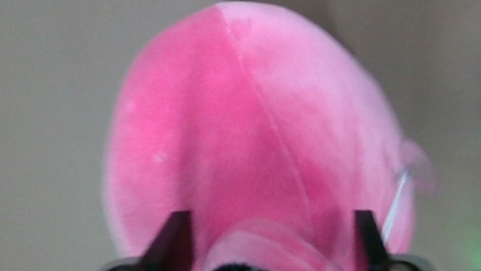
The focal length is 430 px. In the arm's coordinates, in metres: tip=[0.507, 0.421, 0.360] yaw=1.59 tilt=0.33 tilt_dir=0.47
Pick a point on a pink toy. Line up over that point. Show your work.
Pink toy: pixel (251, 126)
Going straight down, the gripper lands at: (270, 218)
Gap right in the picture ≈ -0.004 m
Gap up in the picture ≈ 0.021 m
Picture right, in the arm's axes = (cos(yaw), sin(yaw)) = (cos(1.59), sin(1.59)) = (-0.019, 1.000)
Picture up, in the arm's axes = (-sin(yaw), cos(yaw)) = (-1.000, -0.019)
Move = gap right · picture right + gap up · picture up = -0.004 · (-0.019, 1.000) + 0.021 · (-1.000, -0.019) = (-0.021, -0.004) m
New position = tip + move = (0.507, 0.421) + (-0.021, -0.004) = (0.486, 0.417) m
Distance to move = √((-0.021)² + (-0.004)²) = 0.021 m
Already lined up (within 0.02 m)? 0.021 ≥ 0.02, so no
